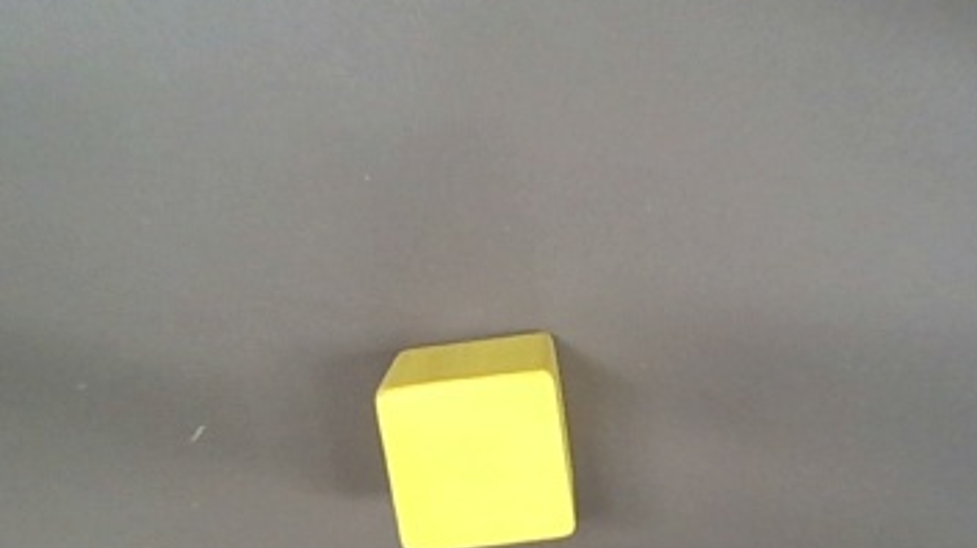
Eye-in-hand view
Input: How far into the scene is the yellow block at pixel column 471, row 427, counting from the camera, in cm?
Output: Maybe 29.5 cm.
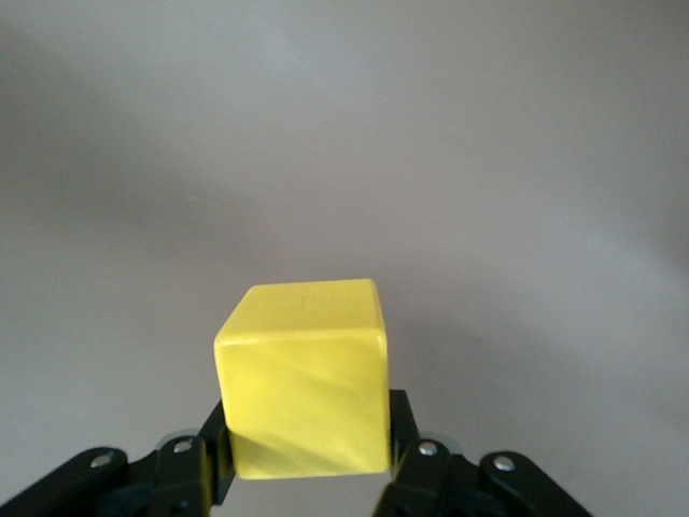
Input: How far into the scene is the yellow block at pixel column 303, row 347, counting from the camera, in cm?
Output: Maybe 11.7 cm.
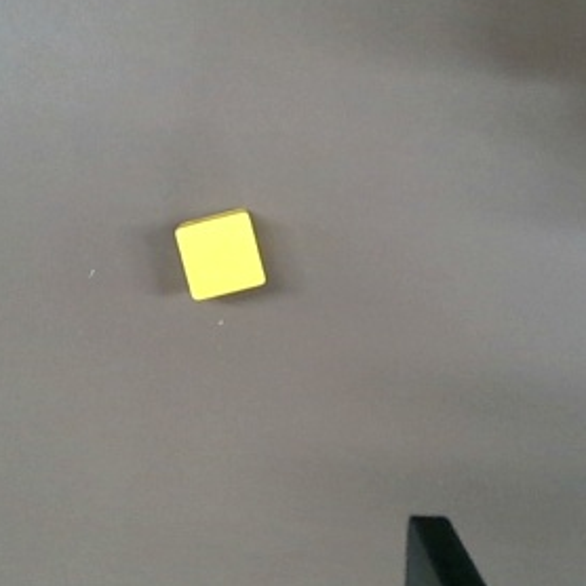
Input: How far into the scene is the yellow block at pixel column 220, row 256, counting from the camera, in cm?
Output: Maybe 53.5 cm.
